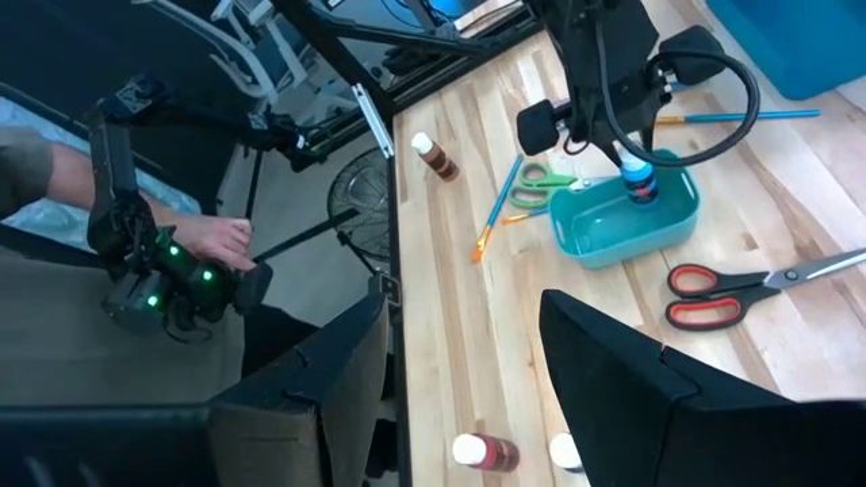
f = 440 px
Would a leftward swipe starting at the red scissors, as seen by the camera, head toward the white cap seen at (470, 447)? yes
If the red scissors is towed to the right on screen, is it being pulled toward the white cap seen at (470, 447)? no
